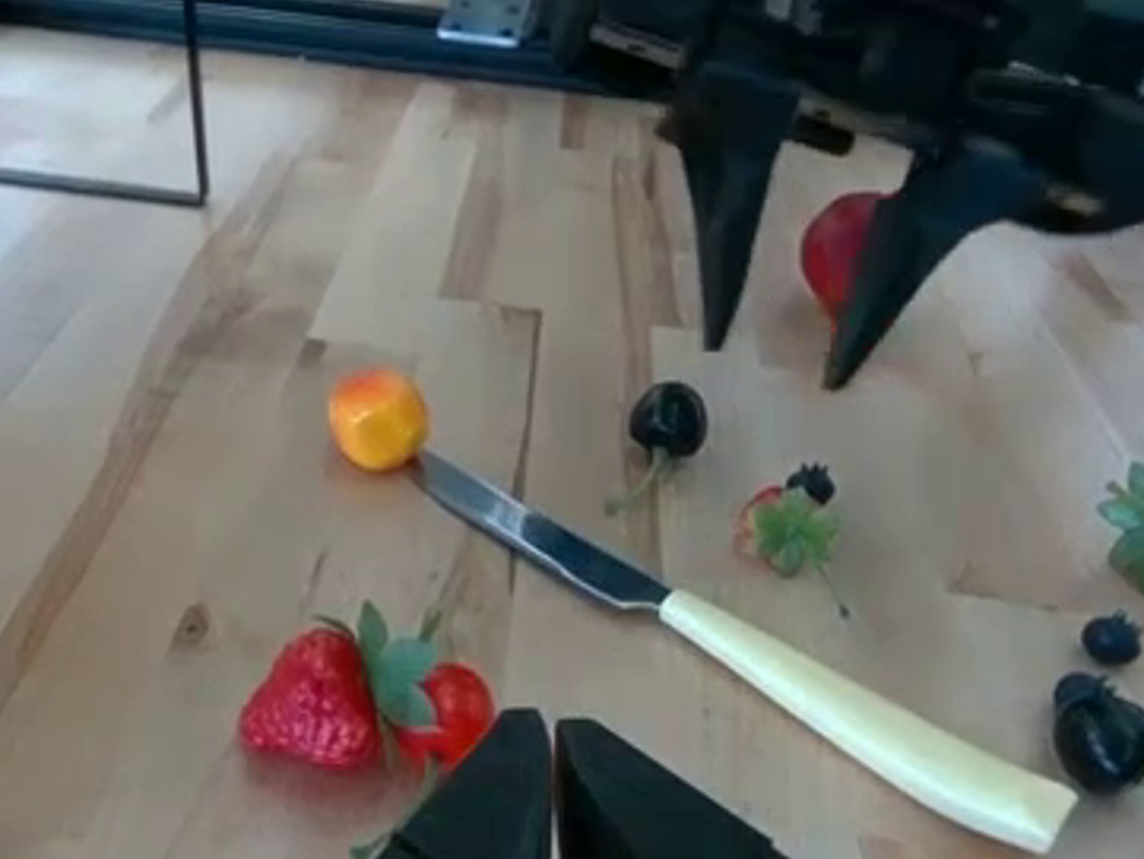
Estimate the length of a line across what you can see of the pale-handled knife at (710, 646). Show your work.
Real size: about 18.1 cm
Opposite edges: (448, 509), (1057, 829)
Apparent size = sqrt((1057 - 448)^2 + (829 - 509)^2) = 688 px
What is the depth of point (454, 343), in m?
0.392
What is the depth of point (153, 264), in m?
0.419
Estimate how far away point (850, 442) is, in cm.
36.5
